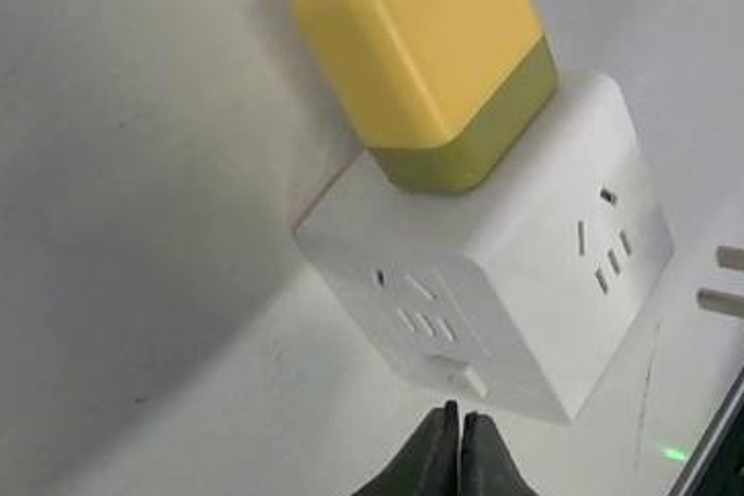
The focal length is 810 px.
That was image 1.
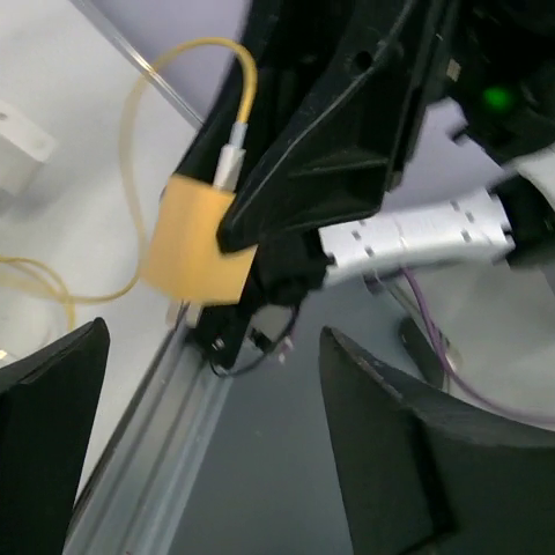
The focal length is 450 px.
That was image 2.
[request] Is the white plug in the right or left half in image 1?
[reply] right
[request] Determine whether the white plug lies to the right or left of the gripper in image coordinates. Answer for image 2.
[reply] left
